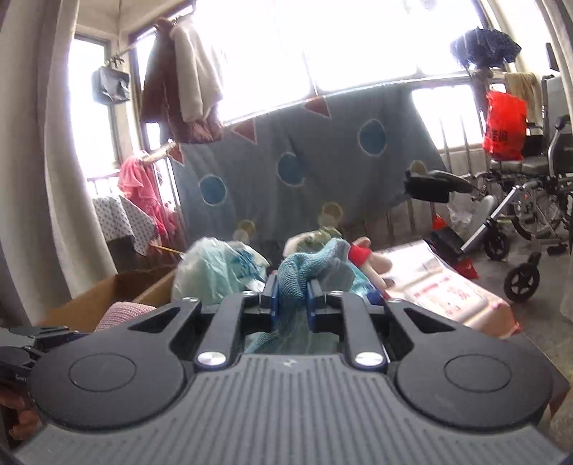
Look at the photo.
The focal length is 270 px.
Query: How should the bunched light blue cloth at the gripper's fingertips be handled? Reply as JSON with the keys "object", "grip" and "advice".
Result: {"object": "bunched light blue cloth", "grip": "pinch a gathered fold", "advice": "Lift slowly so it does not slip or snag on the things around it."}
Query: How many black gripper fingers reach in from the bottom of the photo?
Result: Two black gripper fingers reach in from the bottom.
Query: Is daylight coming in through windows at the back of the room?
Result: Yes, it is.
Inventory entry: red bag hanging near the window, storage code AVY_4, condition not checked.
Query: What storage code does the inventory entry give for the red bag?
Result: The storage code for the red bag is AVY_4.
Query: Order the bunched light blue cloth near (x=297, y=275) and the red plastic bag near (x=505, y=125) by distance to the camera: which is closest? Tell me briefly.
Result: Closer: the bunched light blue cloth
